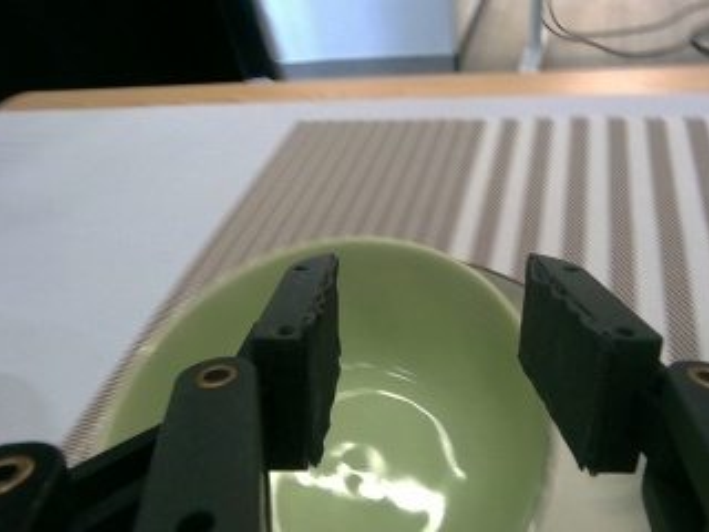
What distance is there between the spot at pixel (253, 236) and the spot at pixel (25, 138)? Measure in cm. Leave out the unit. 34.1
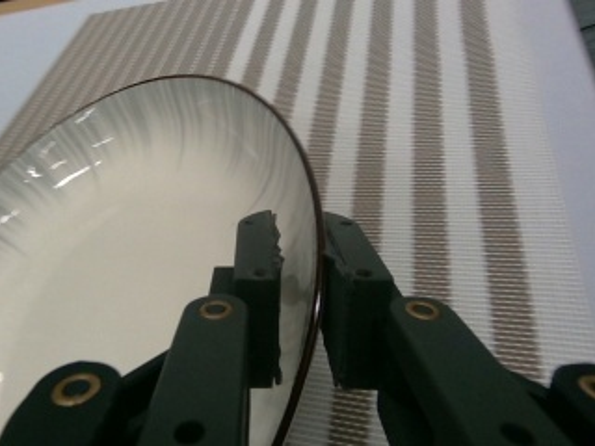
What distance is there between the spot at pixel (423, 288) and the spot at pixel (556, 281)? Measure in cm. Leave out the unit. 3.9
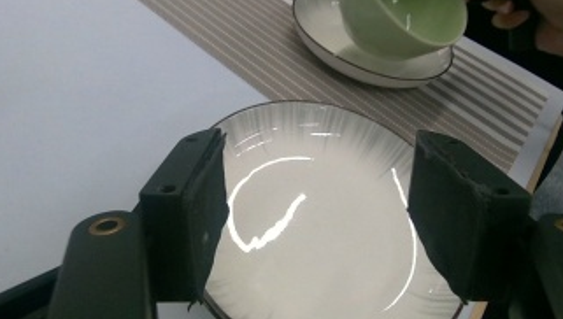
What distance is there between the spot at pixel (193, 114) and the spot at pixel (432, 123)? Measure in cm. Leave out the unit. 22.4
